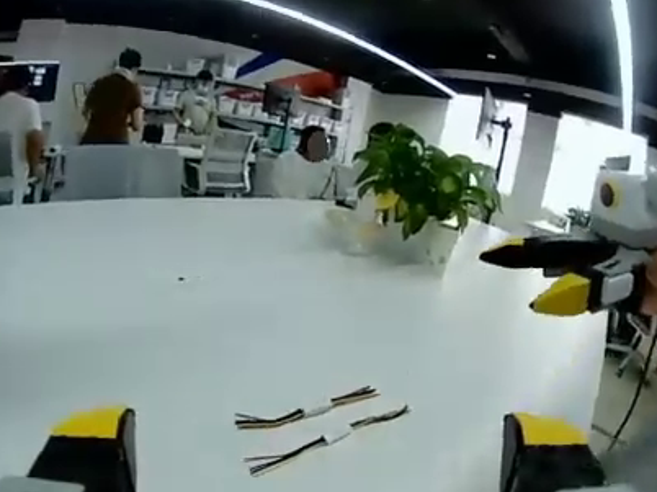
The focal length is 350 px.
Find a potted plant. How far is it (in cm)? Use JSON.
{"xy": [429, 188], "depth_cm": 77.0}
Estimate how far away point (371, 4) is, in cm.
336.5
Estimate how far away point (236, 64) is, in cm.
521.3
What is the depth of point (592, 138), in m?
3.926
